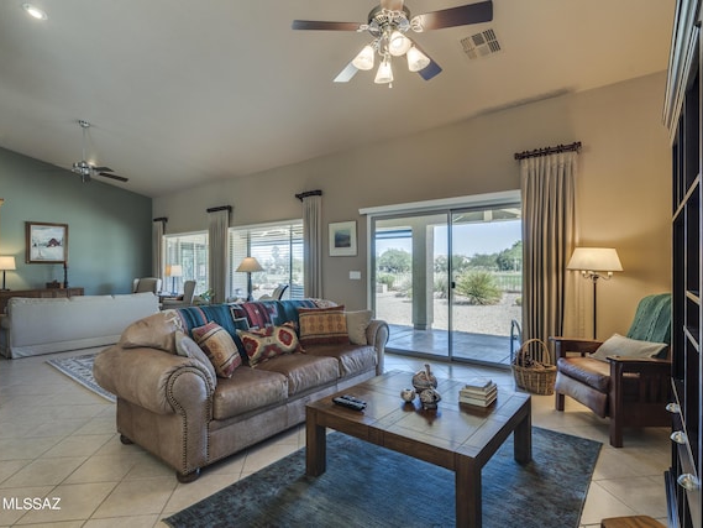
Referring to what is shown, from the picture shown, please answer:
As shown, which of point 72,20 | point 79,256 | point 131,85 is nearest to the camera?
point 72,20

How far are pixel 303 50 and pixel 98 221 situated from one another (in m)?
7.64

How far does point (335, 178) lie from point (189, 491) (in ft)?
15.6

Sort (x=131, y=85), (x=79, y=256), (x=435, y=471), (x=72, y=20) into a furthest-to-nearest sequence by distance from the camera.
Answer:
(x=79, y=256)
(x=131, y=85)
(x=72, y=20)
(x=435, y=471)

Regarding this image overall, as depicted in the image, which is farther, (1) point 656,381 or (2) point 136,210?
(2) point 136,210

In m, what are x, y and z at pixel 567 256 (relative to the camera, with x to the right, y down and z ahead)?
(2.29, -0.08, 4.02)

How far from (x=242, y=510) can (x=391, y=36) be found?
2.94 metres

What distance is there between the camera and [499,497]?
2038 millimetres

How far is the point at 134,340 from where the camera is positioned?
2548 mm

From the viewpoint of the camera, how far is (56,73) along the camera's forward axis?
15.4ft

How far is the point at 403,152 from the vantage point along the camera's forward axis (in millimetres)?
5283

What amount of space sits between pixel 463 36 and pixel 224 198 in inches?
230

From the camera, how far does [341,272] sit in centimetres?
597

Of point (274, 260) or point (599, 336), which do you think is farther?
point (274, 260)

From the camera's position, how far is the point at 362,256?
225 inches

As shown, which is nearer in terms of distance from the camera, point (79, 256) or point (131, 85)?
point (131, 85)

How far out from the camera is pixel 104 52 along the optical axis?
13.6 feet

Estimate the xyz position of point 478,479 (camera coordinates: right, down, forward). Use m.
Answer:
(0.55, 0.92, 1.62)

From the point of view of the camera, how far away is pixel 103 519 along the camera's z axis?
6.13ft

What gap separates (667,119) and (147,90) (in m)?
5.32

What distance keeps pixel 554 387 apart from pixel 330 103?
401 cm

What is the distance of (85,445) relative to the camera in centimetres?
267

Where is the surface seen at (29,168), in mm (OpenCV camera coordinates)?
(-6815, -2011, 7900)
